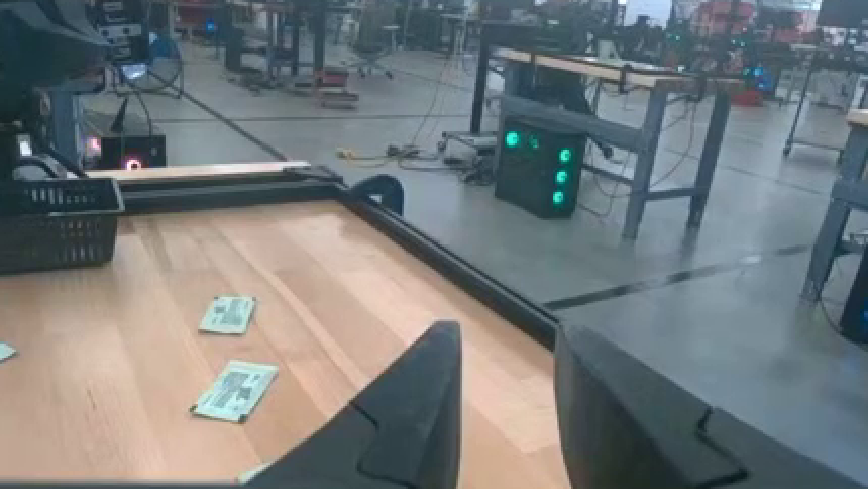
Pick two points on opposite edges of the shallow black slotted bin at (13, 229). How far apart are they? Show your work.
Real size: about 7.7 cm
Edges: (11, 183), (15, 272)
Size in the image = sqrt((15 - 11)^2 + (272 - 183)^2) = 89 px
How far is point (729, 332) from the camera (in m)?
2.499
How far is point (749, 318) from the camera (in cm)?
263.1
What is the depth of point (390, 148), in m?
3.942
